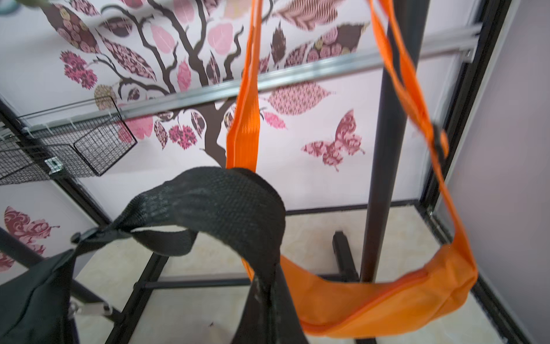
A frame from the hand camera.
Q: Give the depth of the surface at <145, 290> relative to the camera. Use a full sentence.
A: The estimated depth of the surface at <145, 290> from the camera is 53.9 centimetres.
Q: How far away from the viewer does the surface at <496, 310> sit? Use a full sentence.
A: The z-distance from the camera to the surface at <496, 310> is 41.5 centimetres.
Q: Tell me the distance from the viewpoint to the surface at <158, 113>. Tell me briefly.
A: The camera depth at the surface at <158, 113> is 55.0 centimetres.
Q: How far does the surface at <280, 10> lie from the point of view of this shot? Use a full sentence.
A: The surface at <280, 10> has a depth from the camera of 40.3 centimetres.
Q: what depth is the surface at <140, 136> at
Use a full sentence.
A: The surface at <140, 136> lies at roughly 59.6 centimetres from the camera.
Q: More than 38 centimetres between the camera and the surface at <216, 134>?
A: Yes
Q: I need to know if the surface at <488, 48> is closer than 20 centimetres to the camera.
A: No
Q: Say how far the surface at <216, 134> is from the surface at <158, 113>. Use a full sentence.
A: The vector from the surface at <216, 134> to the surface at <158, 113> has a length of 17.1 centimetres.
